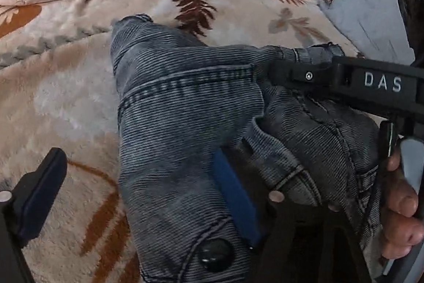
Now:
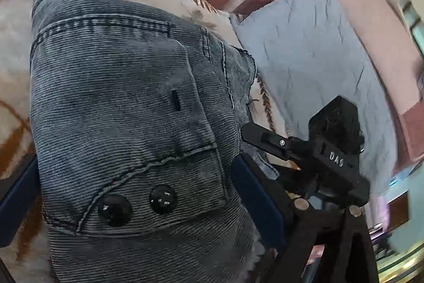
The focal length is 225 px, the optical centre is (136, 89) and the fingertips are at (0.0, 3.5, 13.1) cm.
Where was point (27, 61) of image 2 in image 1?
[114, 123]
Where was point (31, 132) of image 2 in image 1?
[123, 196]
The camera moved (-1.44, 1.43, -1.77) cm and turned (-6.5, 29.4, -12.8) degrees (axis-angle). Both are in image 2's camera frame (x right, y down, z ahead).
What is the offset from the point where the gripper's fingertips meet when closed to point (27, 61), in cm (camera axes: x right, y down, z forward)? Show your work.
In image 1: (114, 123)
Lens distortion: too large to triangulate
Depth ≈ 14.9 cm
Right of the camera ≈ -7.9 cm
Down from the camera ≈ -2.1 cm
From the fingertips = (right, down, depth) − fingertips = (-7.9, -2.1, 14.9) − (0.0, 3.5, 13.1) = (-7.9, -5.6, 1.8) cm
Between the fingers? no
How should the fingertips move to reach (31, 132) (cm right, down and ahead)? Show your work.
In image 1: (123, 196)
Lens distortion: too large to triangulate
Depth ≈ 12.8 cm
Right of the camera ≈ -6.6 cm
Down from the camera ≈ 2.7 cm
From the fingertips = (right, down, depth) − fingertips = (-6.6, 2.7, 12.8) − (0.0, 3.5, 13.1) = (-6.6, -0.8, -0.3) cm
Between the fingers? no
